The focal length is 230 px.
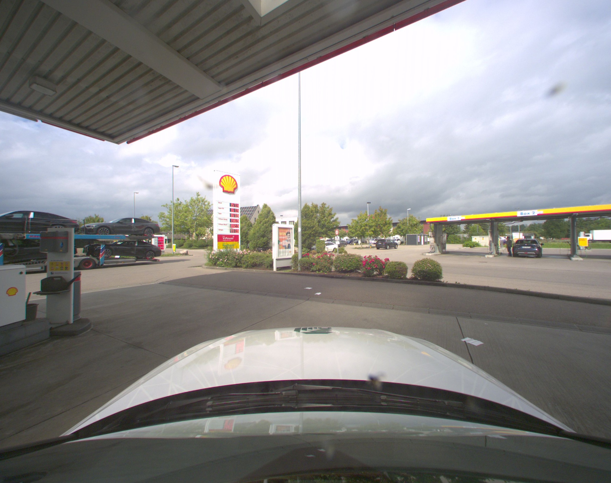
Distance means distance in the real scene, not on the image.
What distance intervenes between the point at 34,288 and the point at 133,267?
1519cm

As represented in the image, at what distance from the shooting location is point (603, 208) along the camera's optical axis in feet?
49.2

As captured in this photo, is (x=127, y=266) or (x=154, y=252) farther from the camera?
(x=154, y=252)

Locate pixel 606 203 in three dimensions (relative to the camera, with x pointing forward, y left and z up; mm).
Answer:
(15735, -20392, 2487)

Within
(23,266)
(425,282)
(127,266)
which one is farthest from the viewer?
(127,266)

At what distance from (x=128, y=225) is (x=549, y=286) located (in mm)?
24220

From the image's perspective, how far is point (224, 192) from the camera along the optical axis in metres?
17.5

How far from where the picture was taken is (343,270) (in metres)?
10.8

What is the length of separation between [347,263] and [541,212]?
17.3 meters

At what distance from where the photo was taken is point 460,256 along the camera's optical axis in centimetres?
2020

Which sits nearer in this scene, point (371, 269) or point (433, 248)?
point (371, 269)

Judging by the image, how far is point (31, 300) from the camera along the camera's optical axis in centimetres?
354

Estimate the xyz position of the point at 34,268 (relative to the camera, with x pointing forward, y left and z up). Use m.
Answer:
(3.66, 4.41, -0.45)

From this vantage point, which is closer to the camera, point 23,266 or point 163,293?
point 23,266

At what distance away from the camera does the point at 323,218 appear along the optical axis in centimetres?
3153

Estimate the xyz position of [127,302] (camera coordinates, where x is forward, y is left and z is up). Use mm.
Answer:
(6318, 5048, -1697)

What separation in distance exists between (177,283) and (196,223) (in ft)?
197

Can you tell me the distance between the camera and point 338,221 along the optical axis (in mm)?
33215

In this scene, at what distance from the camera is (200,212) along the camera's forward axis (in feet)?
204

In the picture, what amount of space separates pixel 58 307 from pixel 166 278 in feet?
23.0

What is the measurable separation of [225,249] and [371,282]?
33.4ft

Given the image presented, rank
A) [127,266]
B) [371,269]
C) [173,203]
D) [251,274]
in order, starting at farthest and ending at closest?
[173,203] > [127,266] > [251,274] > [371,269]

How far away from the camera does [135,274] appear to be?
12.6 m
